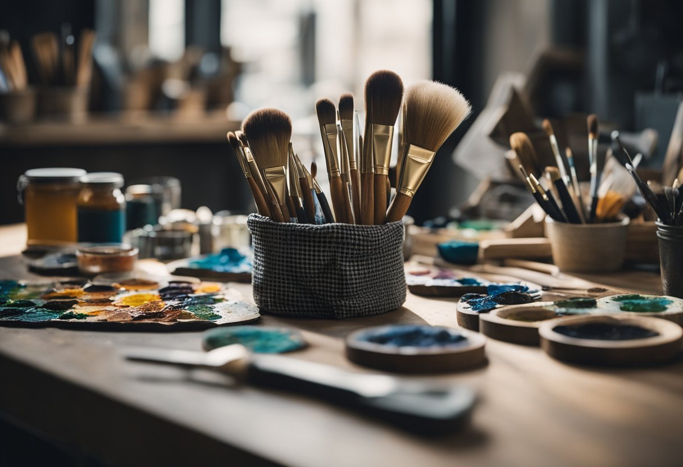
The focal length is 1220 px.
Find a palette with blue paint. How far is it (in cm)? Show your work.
Pixel: (415, 349)
Edges: (345, 346), (483, 352)
Size in pixels = sqrt((483 - 345)^2 + (352 - 346)^2) = 138 px
Actual size ≈ 8.1 cm
Depth = focal length * actual size / size in pixels = 1220 * 8.1 / 138 = 71.6 cm
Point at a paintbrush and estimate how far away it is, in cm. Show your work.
Pixel: (378, 142)
Edges: (370, 223), (385, 69)
Size in pixels = sqrt((385 - 370)^2 + (223 - 69)^2) = 155 px
Actual size ≈ 10.5 cm
Depth = focal length * actual size / size in pixels = 1220 * 10.5 / 155 = 82.6 cm
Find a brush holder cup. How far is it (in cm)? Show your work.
Pixel: (327, 269)
Edges: (253, 264), (404, 273)
Size in pixels = sqrt((404 - 253)^2 + (273 - 264)^2) = 151 px
Actual size ≈ 10.3 cm
Depth = focal length * actual size / size in pixels = 1220 * 10.3 / 151 = 83.2 cm
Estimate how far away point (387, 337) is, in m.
0.73
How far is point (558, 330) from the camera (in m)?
0.75
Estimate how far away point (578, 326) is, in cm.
75.2
